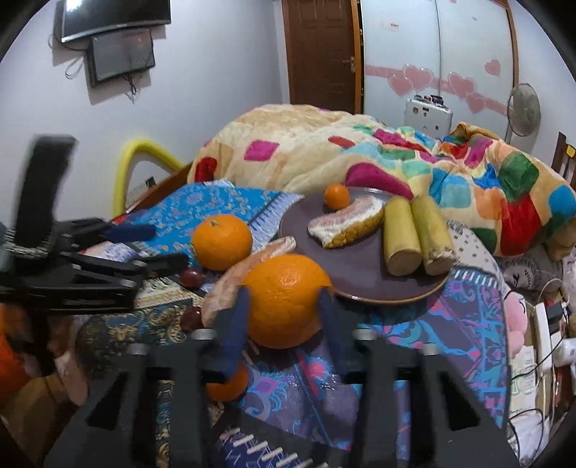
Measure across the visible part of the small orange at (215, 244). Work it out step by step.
True size ≈ 5.9 cm
Opposite edges: (196, 257), (246, 224)
Apparent size = √((246 − 196)² + (257 − 224)²) = 60 px
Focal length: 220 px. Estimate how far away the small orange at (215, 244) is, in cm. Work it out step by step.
Depth = focal length × true size ÷ apparent size = 220 × 5.9 ÷ 60 = 21.6 cm
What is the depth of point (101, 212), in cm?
91.2
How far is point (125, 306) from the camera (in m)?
0.105
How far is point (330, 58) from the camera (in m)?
1.851
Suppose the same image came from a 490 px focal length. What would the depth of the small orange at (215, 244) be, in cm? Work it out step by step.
Depth = focal length × true size ÷ apparent size = 490 × 5.9 ÷ 60 = 48.2 cm
